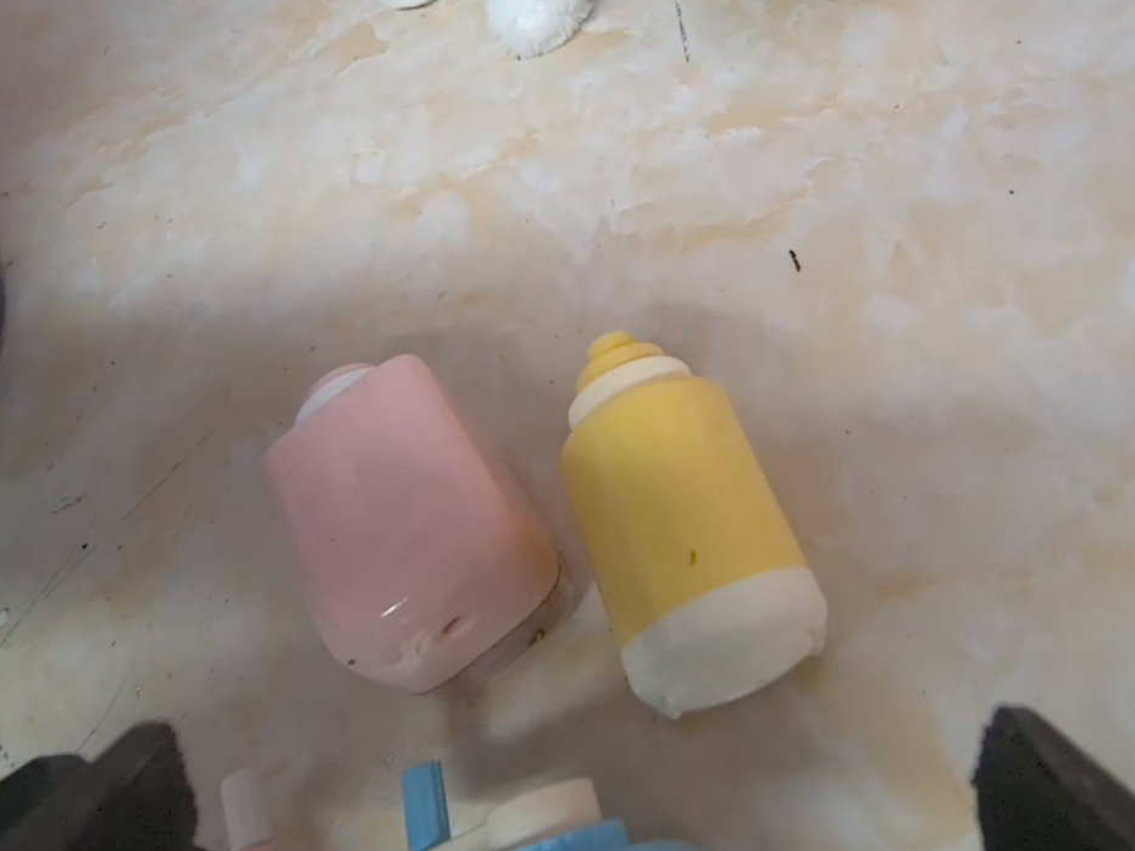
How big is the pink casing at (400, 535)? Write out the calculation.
True span ≈ 7.6 cm
Opposite edges: (311, 416), (485, 650)
Span in pixels = sqrt((485 - 311)^2 + (650 - 416)^2) = 292 px
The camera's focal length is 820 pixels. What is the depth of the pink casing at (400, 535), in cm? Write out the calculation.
Distance = focal length * true span / span in pixels = 820 * 7.6 / 292 = 21.3 cm
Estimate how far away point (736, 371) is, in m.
0.288
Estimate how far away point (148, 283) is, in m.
0.381
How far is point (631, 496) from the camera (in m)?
0.191
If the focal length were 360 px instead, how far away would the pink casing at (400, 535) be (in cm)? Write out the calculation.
Distance = focal length * true span / span in pixels = 360 * 7.6 / 292 = 9.4 cm
